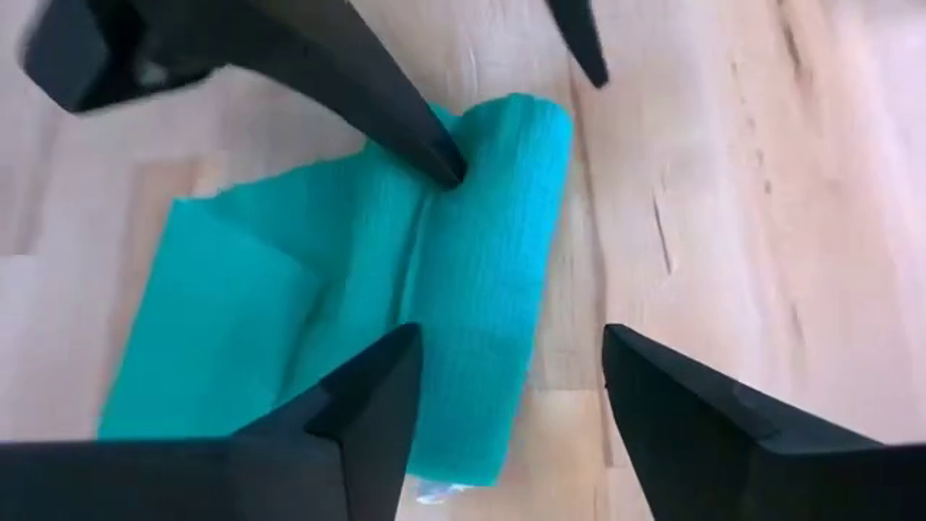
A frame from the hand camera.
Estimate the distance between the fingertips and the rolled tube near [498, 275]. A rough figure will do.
3 cm
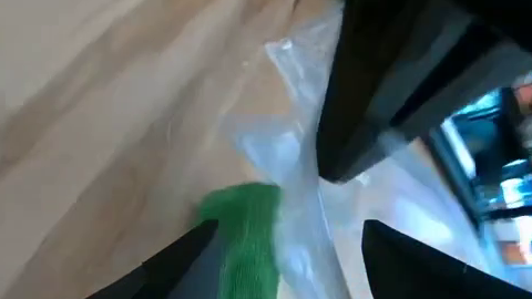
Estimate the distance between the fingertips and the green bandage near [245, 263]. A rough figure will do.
8 cm
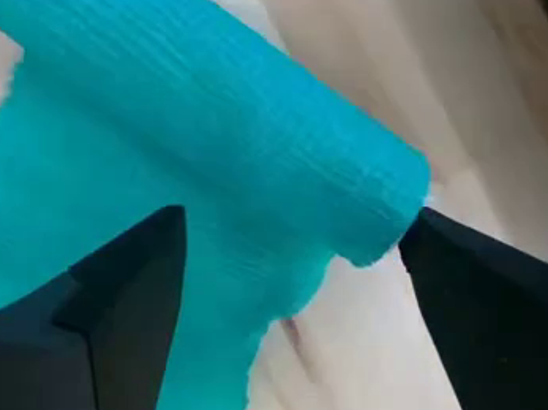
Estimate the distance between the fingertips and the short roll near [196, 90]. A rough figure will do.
4 cm
